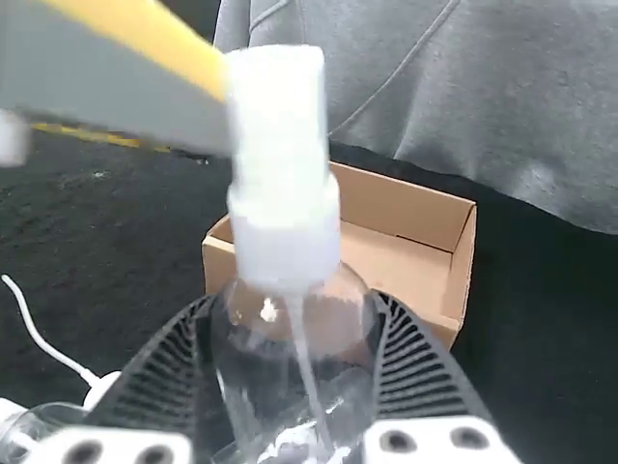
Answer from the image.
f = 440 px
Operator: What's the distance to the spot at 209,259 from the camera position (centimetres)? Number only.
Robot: 28.4
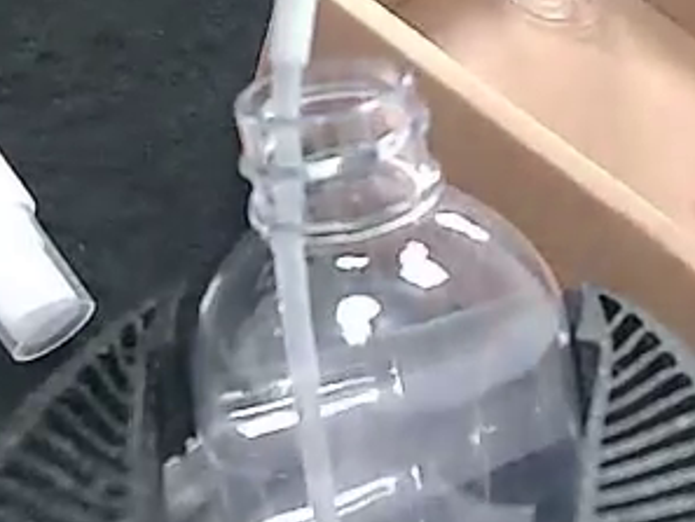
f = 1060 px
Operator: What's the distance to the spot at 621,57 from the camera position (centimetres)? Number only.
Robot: 30.1
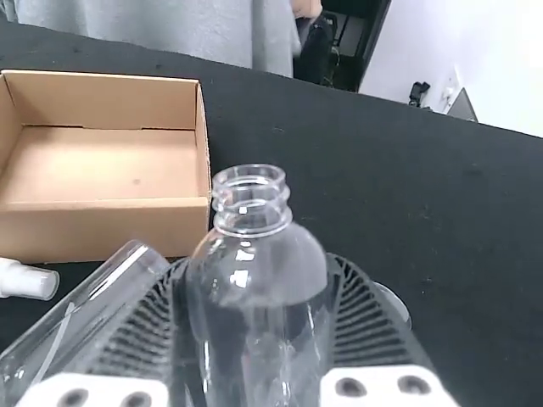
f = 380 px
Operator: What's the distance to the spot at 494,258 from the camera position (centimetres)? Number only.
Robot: 28.6
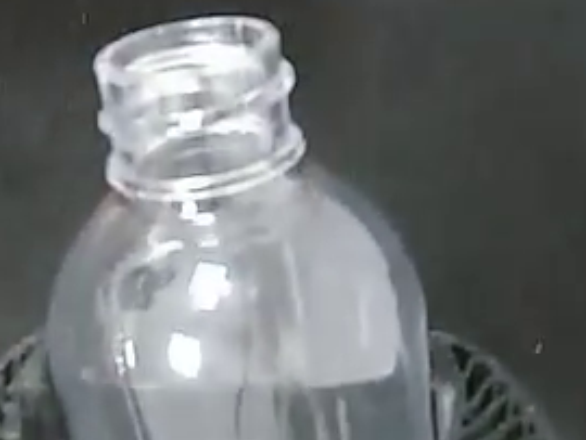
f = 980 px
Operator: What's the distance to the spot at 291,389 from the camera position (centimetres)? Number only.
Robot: 11.4
